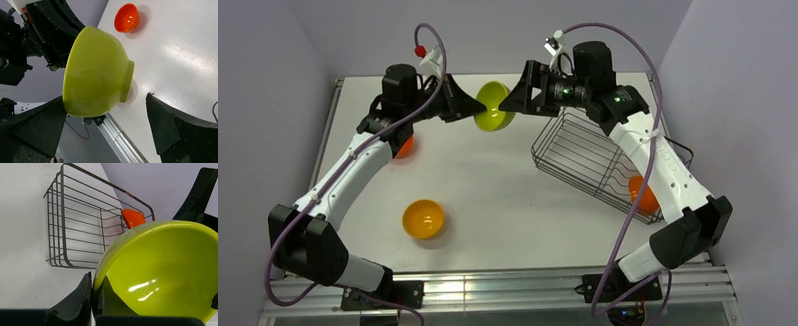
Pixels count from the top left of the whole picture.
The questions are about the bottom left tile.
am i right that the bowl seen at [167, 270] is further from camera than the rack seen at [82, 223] No.
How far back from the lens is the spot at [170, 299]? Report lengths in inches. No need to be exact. 7
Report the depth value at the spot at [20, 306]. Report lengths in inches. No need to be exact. 15
